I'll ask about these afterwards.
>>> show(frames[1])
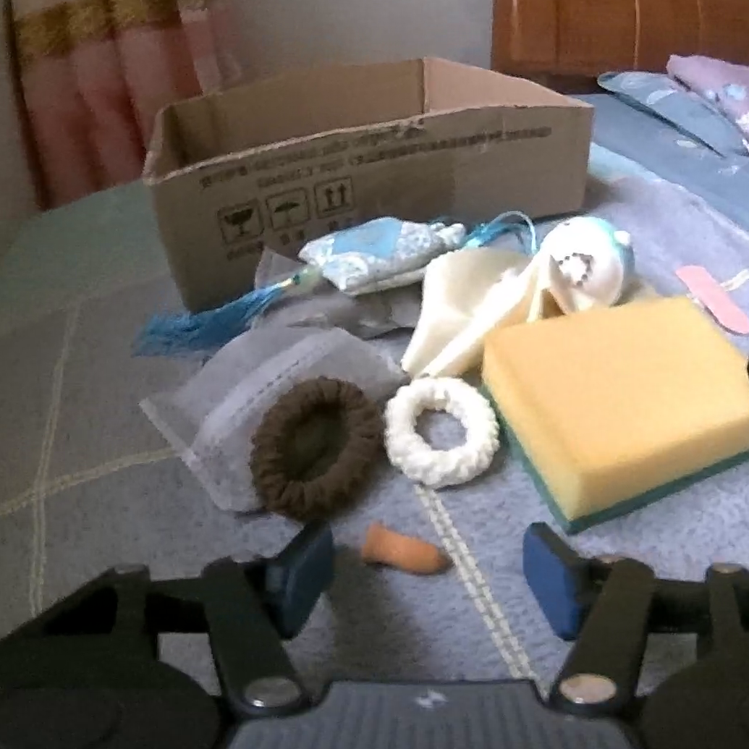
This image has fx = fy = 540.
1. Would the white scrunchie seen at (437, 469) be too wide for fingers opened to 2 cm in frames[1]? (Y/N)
Y
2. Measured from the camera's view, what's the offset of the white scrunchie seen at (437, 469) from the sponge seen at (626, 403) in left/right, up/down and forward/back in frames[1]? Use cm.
left: 6.1; down: 2.1; forward: 1.0
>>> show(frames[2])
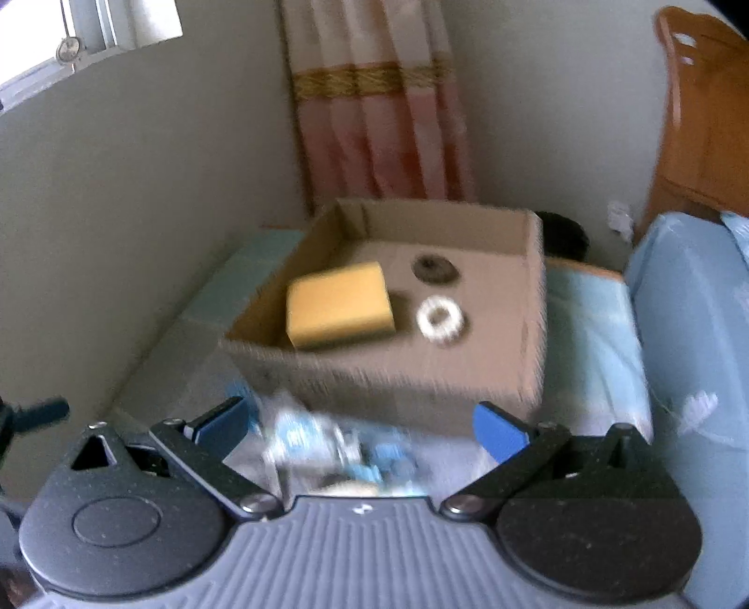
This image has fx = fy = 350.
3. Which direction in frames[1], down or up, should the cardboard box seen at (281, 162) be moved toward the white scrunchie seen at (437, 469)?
down
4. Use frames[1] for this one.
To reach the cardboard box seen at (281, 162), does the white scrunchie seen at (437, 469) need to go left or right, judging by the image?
left
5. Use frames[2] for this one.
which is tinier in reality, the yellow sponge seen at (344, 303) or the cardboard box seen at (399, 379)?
yellow sponge
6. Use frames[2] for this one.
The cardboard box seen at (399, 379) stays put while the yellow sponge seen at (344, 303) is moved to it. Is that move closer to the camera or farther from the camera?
closer
